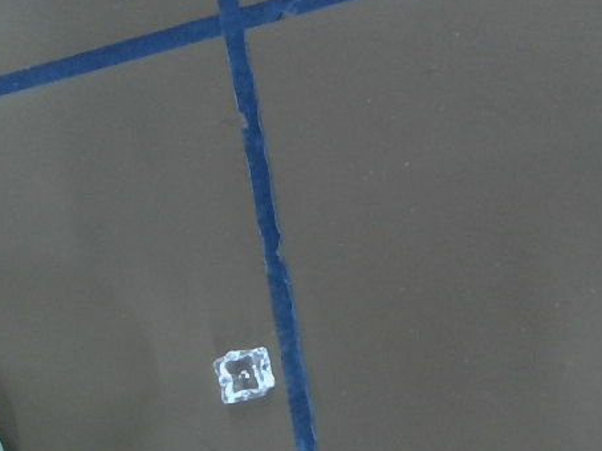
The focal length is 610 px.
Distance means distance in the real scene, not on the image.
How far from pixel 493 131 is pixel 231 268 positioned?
0.414 ft

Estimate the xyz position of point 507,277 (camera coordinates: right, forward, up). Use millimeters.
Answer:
(82, 242, -21)

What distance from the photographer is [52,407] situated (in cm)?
30.3

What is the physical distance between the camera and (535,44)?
235 millimetres

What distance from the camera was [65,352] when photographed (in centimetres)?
30.0

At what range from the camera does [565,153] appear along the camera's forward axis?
0.233m

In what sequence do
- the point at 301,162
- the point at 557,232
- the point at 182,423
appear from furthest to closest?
the point at 182,423, the point at 301,162, the point at 557,232

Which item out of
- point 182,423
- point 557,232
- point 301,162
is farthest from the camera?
point 182,423

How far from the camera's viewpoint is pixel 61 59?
295 mm

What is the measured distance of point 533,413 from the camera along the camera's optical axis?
0.241 metres

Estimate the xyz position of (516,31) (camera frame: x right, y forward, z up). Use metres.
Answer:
(0.086, 0.236, 0.077)

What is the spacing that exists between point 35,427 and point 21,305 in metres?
0.059

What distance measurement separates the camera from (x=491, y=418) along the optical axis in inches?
9.67

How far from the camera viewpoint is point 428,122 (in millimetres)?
247

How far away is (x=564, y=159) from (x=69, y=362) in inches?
9.42

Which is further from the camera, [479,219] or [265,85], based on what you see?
[265,85]

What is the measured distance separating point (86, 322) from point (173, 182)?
0.079m

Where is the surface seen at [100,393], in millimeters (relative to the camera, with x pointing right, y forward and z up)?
(-93, 295, -78)

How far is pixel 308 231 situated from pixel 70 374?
0.135 meters

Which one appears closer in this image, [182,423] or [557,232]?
[557,232]

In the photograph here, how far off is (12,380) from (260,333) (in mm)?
131

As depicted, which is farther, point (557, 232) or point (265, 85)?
point (265, 85)

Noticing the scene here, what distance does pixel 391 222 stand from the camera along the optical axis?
253 mm
